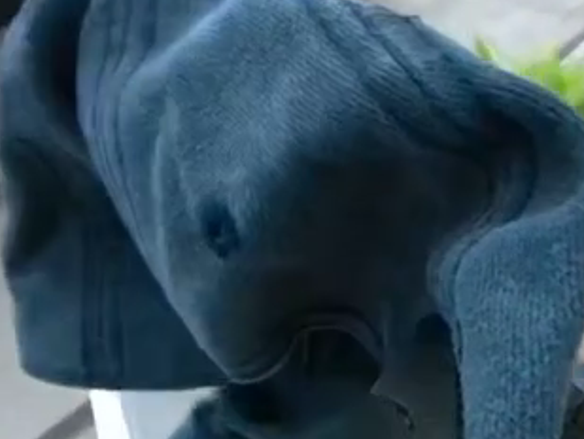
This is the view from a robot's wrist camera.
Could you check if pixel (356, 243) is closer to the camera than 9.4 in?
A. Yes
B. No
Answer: A. Yes
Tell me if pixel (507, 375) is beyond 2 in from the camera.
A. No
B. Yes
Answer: B. Yes
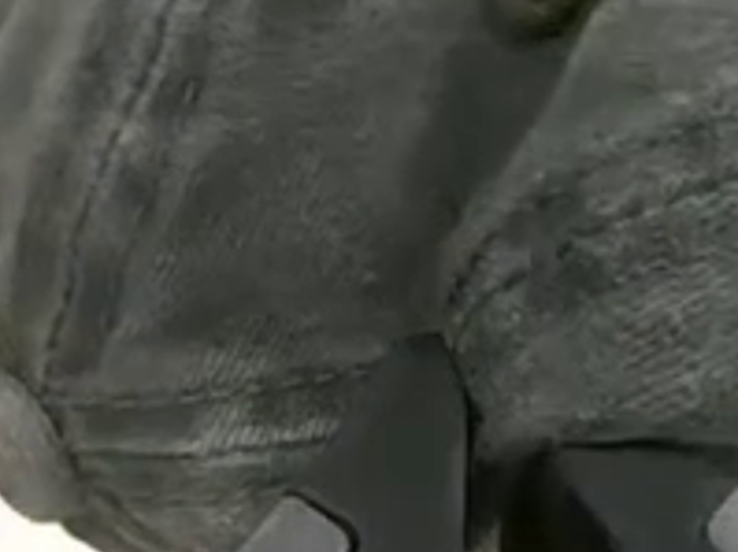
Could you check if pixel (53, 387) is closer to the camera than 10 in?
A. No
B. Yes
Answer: B. Yes
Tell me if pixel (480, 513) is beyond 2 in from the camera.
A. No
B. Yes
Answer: B. Yes
